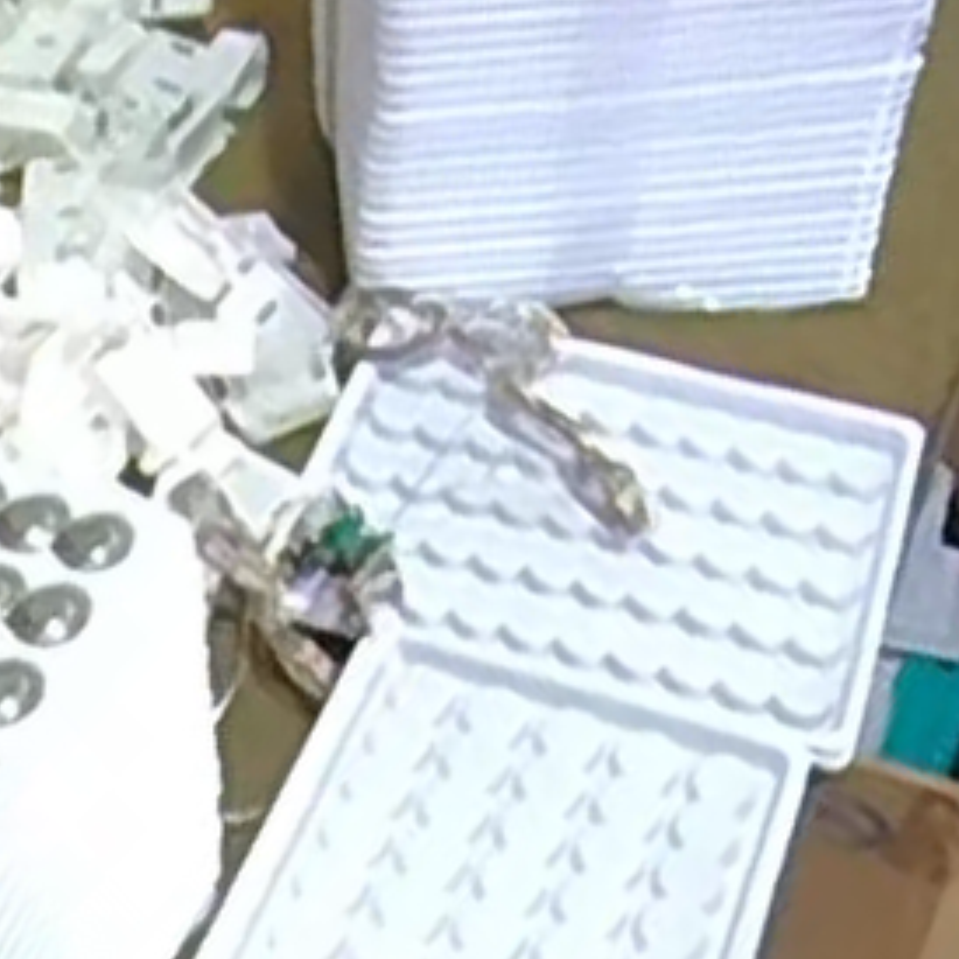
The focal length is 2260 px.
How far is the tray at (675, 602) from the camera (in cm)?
50.1
